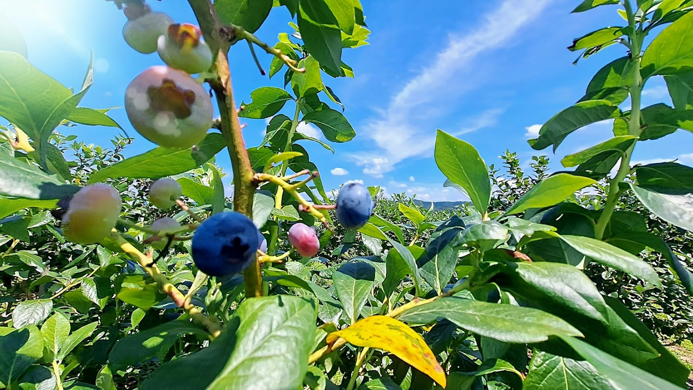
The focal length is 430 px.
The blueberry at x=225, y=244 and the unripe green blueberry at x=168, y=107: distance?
0.030m
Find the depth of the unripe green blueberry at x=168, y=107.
0.085m
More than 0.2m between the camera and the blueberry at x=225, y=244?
no
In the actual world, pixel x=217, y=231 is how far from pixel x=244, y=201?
0.013m
